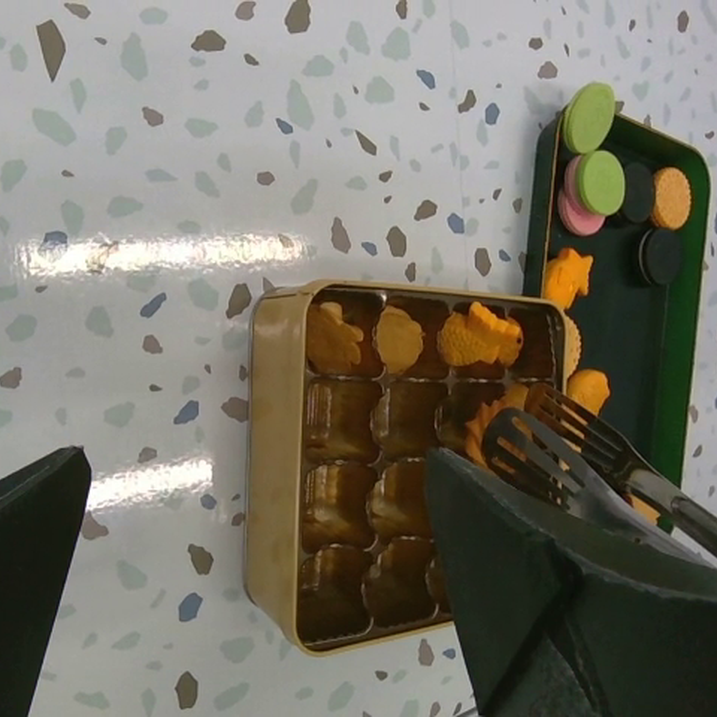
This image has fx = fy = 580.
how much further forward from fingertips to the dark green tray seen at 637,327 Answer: 246 millimetres
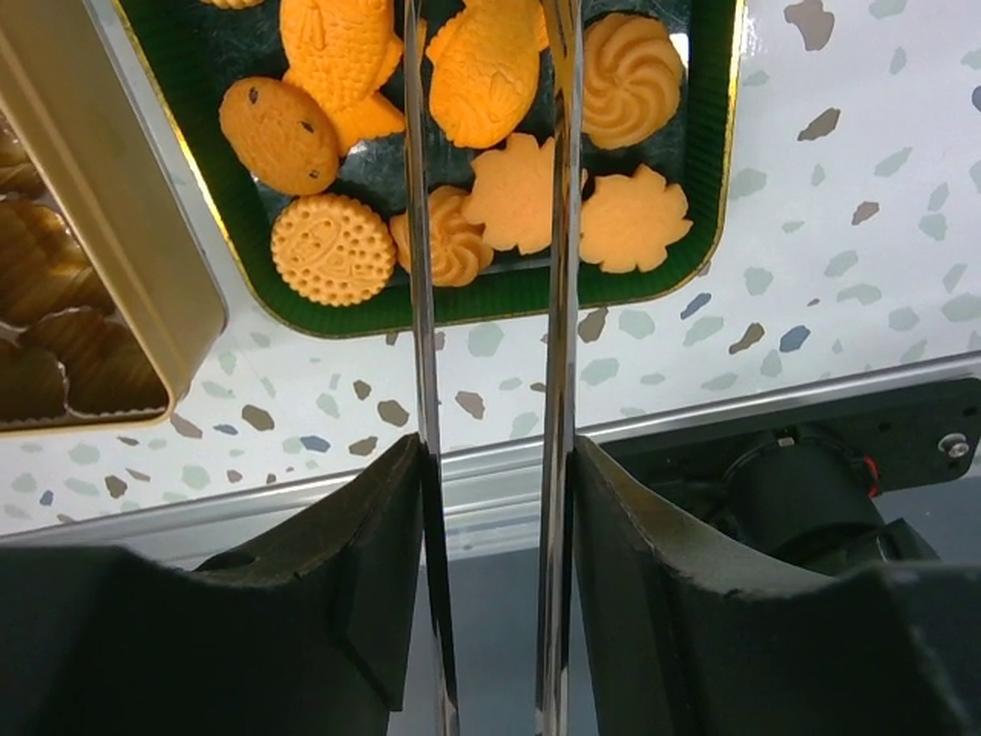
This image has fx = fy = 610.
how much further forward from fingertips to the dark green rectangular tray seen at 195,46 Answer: 127 millimetres
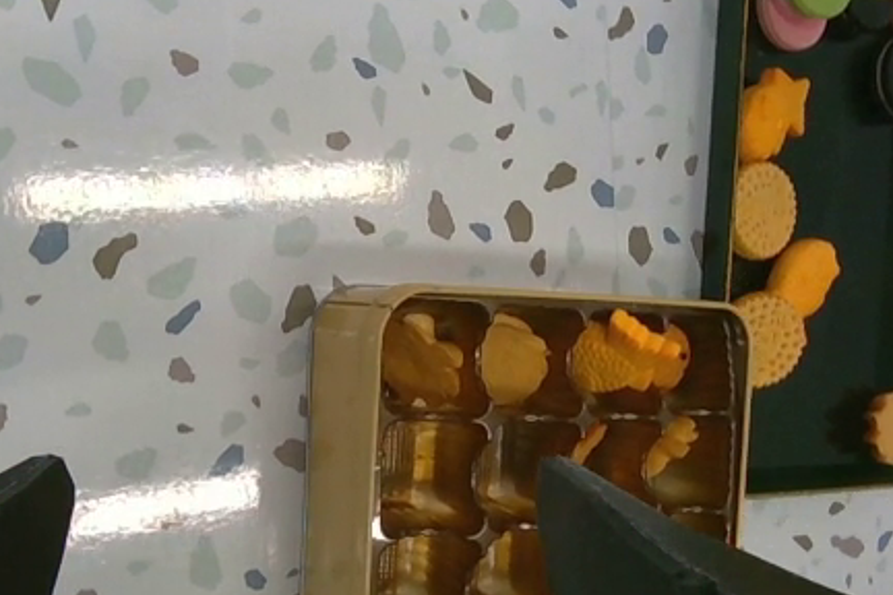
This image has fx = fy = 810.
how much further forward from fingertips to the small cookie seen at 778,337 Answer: 185 millimetres
